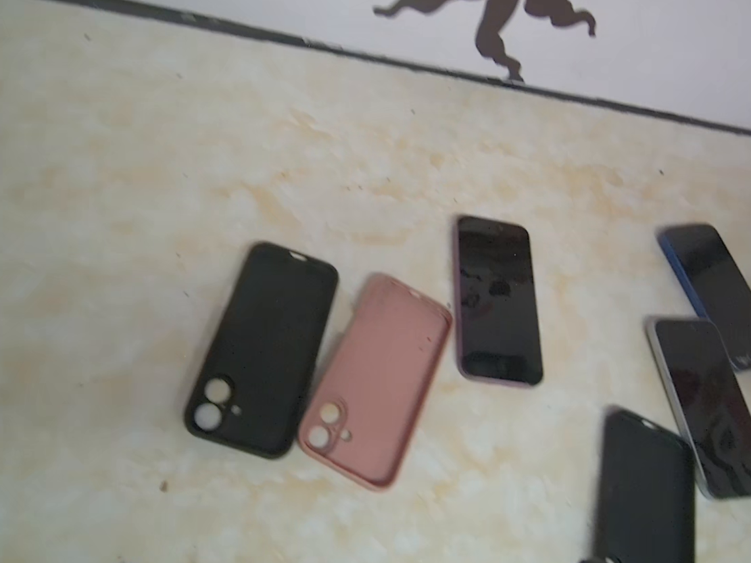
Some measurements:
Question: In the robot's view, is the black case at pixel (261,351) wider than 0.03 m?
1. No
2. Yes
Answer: 2.

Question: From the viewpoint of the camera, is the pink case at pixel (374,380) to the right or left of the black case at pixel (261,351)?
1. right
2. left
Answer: 1.

